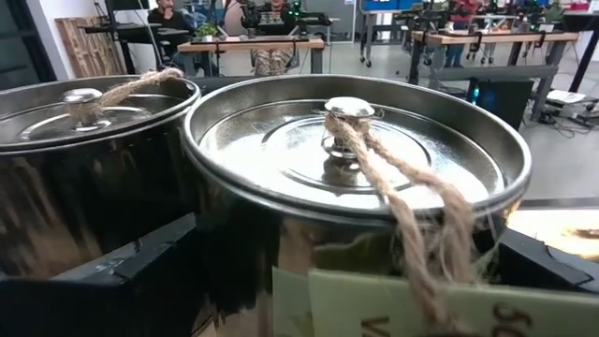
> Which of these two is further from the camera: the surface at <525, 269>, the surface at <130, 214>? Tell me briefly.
That's the surface at <130, 214>.
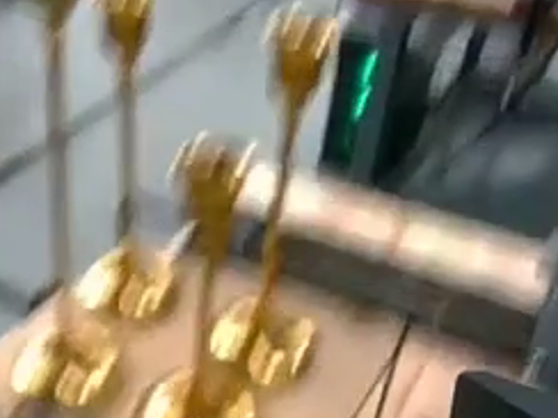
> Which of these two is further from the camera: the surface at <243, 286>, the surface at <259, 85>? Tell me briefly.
That's the surface at <259, 85>.
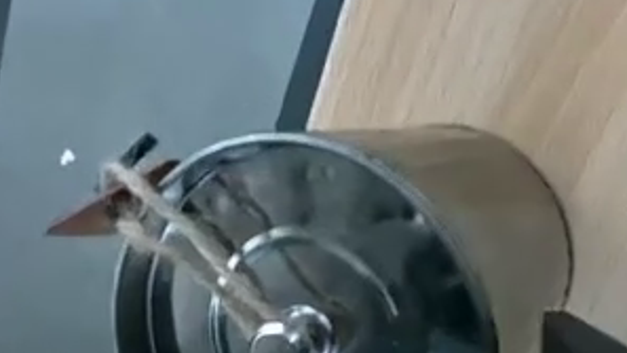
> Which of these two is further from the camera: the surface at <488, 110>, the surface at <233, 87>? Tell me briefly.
That's the surface at <233, 87>.
